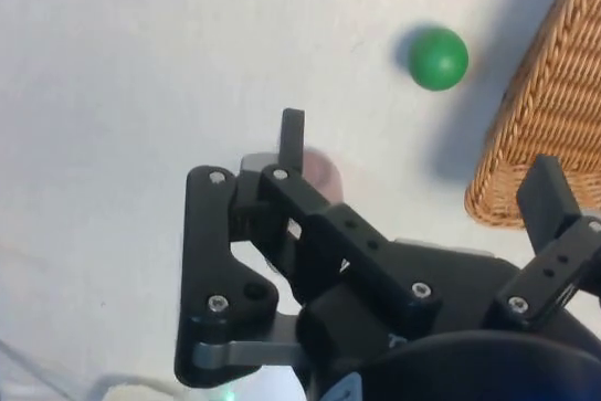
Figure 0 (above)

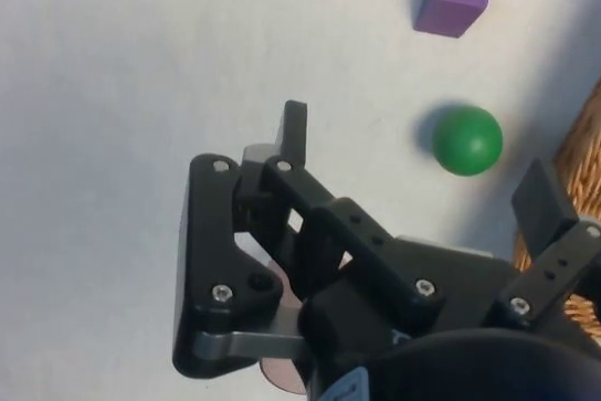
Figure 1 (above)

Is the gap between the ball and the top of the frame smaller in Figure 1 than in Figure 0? No
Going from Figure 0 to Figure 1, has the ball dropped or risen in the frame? Dropped
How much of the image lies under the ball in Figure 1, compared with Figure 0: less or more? Less
